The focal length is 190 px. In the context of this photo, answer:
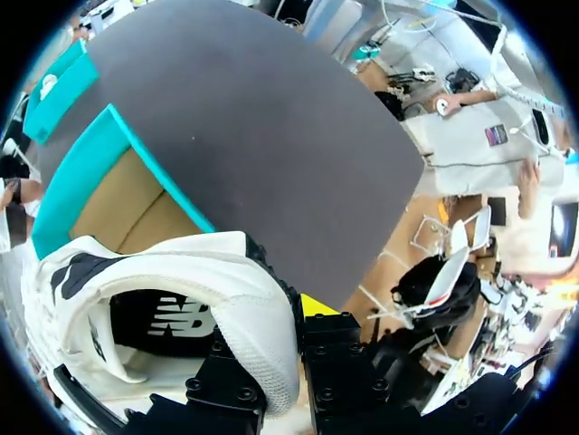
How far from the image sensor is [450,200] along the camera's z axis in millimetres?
1837

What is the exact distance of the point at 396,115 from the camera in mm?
1404

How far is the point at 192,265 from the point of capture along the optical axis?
0.077m

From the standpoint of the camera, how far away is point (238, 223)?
1.146 feet

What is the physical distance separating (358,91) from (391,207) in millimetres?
385

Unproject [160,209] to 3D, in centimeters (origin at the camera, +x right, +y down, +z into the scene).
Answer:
(-23.7, -2.3, 30.0)

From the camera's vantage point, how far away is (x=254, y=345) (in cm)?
6.0

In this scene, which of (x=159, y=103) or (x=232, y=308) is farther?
(x=159, y=103)

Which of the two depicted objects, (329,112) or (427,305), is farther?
(427,305)

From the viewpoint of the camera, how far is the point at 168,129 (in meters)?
0.314

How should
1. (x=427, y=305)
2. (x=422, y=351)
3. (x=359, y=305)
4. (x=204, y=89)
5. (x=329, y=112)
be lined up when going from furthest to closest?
1. (x=359, y=305)
2. (x=422, y=351)
3. (x=427, y=305)
4. (x=329, y=112)
5. (x=204, y=89)

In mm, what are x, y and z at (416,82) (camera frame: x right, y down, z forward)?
(1565, -1700, 1451)

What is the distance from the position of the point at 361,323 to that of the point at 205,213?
1.464 metres

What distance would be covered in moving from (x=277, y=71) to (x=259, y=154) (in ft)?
0.895

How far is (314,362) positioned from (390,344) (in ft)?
3.955

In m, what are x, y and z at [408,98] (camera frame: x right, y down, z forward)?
(1.389, -1.424, 1.537)

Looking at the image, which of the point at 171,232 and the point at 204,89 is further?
the point at 204,89

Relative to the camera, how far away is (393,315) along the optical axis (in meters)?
0.960

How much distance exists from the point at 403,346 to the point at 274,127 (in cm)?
122.8

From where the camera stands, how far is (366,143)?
46.1 centimetres

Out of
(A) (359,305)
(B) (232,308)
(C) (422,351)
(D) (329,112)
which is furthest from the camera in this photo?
(A) (359,305)

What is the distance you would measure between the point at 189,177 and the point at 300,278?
0.299 meters

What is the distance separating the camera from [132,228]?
0.912 feet
